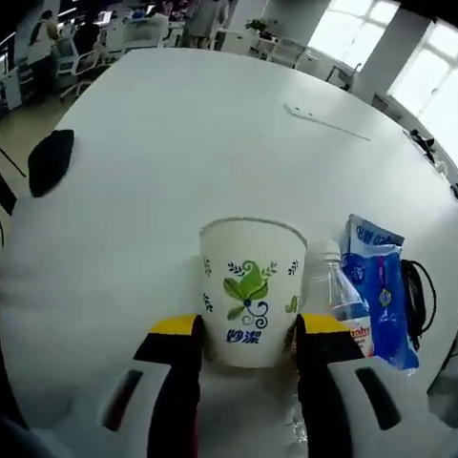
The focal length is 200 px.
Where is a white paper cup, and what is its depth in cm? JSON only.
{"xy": [253, 258], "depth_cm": 9.8}
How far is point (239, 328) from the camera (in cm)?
8.9
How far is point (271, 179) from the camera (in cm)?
23.2
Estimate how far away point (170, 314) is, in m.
0.129
